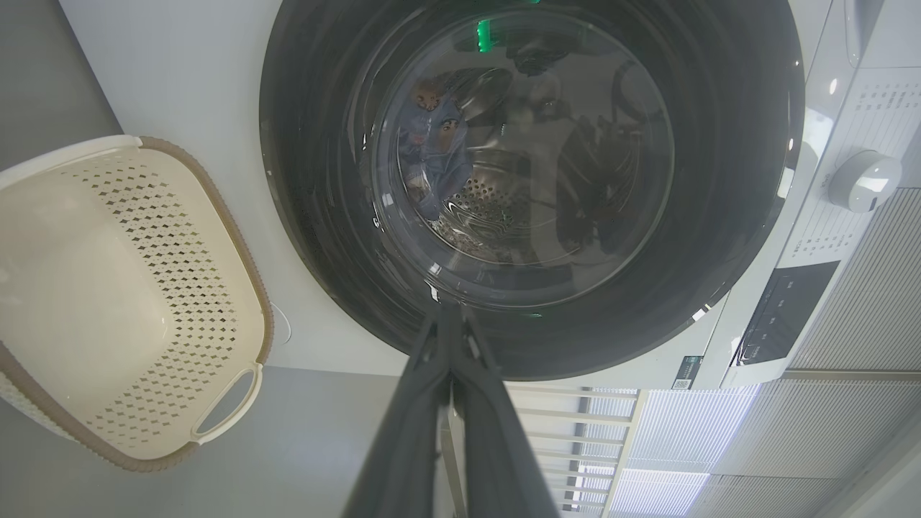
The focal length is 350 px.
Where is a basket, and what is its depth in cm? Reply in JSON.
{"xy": [135, 314], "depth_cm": 42.1}
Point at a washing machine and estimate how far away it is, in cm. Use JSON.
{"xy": [688, 134], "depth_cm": 29.2}
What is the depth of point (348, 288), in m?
0.395
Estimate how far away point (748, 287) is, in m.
0.366
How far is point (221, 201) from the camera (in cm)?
39.4
